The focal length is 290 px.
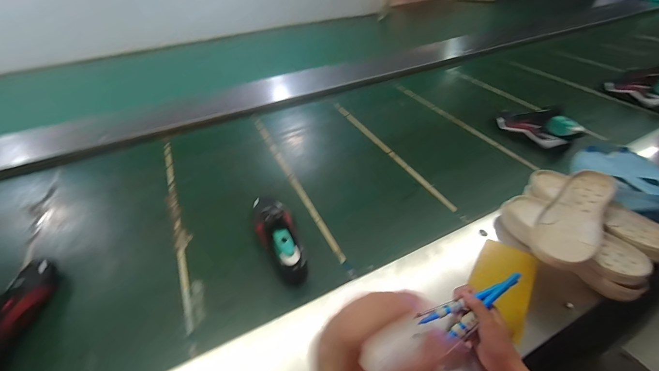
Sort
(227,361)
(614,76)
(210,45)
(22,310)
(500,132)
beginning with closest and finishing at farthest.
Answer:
(227,361) → (22,310) → (500,132) → (614,76) → (210,45)

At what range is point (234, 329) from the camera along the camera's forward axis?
0.678 metres

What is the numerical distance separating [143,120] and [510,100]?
2.556 metres

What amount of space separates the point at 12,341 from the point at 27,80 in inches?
90.55

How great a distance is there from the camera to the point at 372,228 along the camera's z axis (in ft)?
2.458

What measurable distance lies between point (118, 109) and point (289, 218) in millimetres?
2340

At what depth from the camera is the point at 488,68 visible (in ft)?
4.723

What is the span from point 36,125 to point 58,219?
191.4 centimetres

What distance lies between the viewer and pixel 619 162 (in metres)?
0.699

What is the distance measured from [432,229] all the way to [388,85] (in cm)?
79.3

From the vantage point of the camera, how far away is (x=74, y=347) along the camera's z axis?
1.679 feet

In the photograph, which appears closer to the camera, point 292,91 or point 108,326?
point 108,326

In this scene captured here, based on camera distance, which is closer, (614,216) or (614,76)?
(614,216)

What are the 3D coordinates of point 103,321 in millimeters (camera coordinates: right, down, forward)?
(-438, 264, 555)

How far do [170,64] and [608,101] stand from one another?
2597mm

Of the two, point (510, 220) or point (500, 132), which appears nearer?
point (510, 220)

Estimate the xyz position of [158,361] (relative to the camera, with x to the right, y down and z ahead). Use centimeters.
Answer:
(-34.0, 35.0, 57.1)

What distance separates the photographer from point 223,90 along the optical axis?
2.311 metres

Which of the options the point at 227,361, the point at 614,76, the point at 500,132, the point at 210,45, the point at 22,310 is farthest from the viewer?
the point at 210,45

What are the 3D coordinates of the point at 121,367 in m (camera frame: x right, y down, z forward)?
(-0.381, 0.333, 0.526)

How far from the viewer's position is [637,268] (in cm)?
46.8

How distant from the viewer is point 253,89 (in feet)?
7.519

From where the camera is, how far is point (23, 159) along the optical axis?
2041 mm
